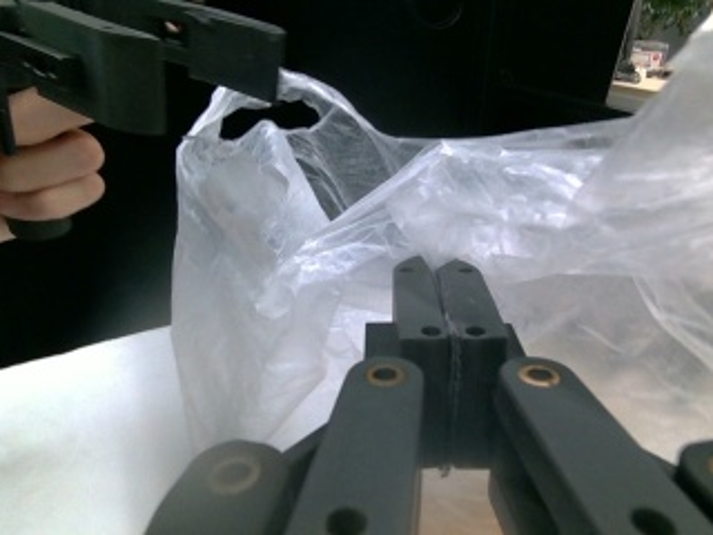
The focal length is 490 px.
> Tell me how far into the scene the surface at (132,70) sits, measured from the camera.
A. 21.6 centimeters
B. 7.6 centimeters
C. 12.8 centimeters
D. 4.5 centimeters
C. 12.8 centimeters
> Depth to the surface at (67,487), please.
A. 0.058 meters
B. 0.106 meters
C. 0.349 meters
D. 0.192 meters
C. 0.349 meters
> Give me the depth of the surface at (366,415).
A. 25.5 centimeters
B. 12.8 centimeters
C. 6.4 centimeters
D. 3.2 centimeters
C. 6.4 centimeters
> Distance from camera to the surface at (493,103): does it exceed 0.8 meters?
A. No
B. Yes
B. Yes
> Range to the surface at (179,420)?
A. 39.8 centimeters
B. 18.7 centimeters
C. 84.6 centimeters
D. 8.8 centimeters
A. 39.8 centimeters
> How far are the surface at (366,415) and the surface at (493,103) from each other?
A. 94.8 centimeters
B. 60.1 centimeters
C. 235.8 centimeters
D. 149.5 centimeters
D. 149.5 centimeters
